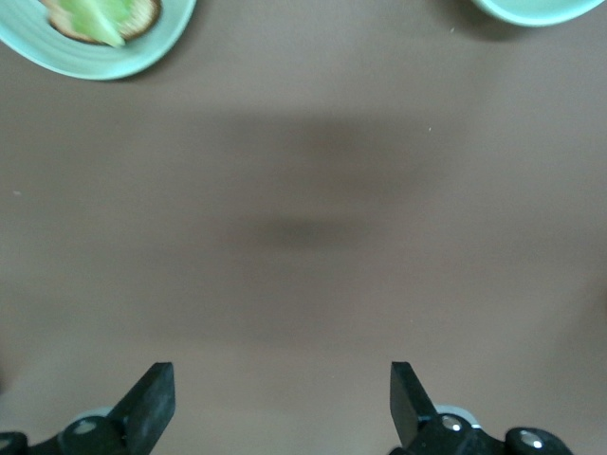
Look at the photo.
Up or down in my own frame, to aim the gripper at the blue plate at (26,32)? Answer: up
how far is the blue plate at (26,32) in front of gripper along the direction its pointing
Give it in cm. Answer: 16.0
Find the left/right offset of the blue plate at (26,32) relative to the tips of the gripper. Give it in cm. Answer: left by 22.4
